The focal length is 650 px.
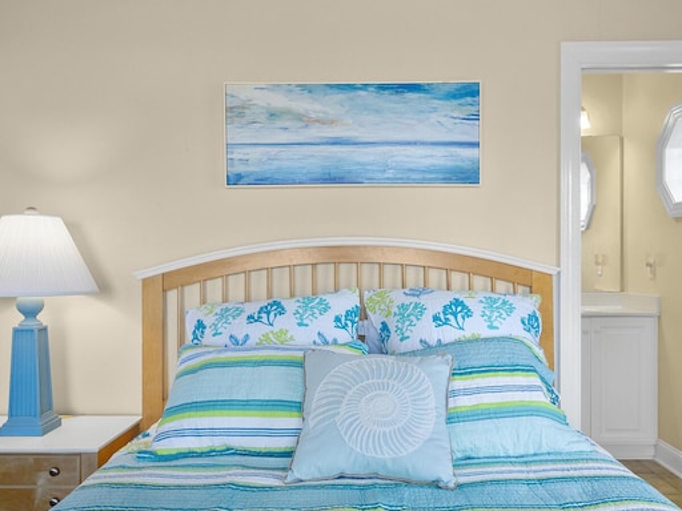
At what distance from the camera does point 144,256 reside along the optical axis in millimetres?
2630

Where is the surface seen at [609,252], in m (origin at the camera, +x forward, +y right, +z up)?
(4.19, 1.76, 0.02)

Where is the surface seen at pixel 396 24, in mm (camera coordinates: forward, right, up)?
(2594, 220, 915)

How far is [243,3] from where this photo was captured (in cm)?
262

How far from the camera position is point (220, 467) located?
68.7 inches

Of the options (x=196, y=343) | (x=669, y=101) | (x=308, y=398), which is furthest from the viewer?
(x=669, y=101)

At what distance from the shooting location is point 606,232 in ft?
13.8

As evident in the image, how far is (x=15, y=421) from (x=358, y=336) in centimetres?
126

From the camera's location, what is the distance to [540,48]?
2.58 m

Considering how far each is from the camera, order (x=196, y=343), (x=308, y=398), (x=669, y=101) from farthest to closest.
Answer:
1. (x=669, y=101)
2. (x=196, y=343)
3. (x=308, y=398)

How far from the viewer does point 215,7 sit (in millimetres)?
2626

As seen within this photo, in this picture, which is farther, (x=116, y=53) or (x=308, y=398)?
(x=116, y=53)

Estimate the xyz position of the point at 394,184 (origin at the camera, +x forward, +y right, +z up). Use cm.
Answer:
(258, 22, 28)

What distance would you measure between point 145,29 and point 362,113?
929mm

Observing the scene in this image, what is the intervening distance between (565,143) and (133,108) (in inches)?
67.8

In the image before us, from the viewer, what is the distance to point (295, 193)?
260 centimetres

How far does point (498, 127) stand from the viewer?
2583 millimetres

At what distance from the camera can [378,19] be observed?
2.60m

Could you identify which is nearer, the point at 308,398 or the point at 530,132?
the point at 308,398

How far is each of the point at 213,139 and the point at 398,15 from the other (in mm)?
885

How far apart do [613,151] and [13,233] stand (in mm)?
3526

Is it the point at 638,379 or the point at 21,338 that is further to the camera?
the point at 638,379

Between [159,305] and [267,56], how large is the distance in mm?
1077
